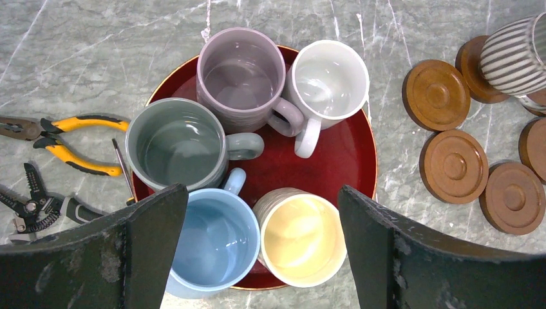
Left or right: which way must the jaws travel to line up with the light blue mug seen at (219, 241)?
left
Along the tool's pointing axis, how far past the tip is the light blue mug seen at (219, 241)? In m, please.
0.047 metres
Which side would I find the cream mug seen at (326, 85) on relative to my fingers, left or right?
right
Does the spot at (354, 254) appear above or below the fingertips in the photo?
below
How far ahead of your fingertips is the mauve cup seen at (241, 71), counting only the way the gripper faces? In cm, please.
22.9 centimetres
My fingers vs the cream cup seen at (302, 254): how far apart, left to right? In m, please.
right: 0.042 metres
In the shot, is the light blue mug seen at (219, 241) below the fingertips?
yes
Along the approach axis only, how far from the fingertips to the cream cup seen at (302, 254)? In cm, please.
4.1 centimetres
